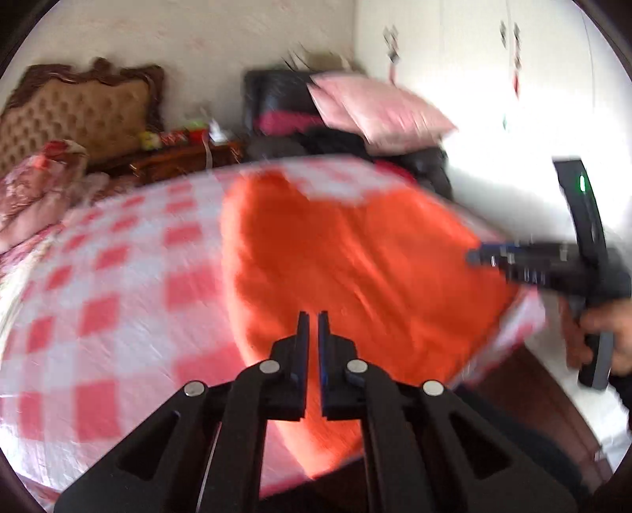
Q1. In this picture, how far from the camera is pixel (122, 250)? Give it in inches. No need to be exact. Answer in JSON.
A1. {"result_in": 11}

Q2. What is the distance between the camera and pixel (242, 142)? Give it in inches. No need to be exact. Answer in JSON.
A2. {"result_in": 41}

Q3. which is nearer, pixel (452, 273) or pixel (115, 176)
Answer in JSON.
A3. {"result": "pixel (452, 273)"}

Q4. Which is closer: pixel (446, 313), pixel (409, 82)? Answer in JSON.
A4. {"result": "pixel (446, 313)"}

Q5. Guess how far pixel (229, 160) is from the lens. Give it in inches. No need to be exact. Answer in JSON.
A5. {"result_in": 41}

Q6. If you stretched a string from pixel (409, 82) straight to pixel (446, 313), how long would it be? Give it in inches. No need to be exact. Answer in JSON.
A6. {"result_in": 56}

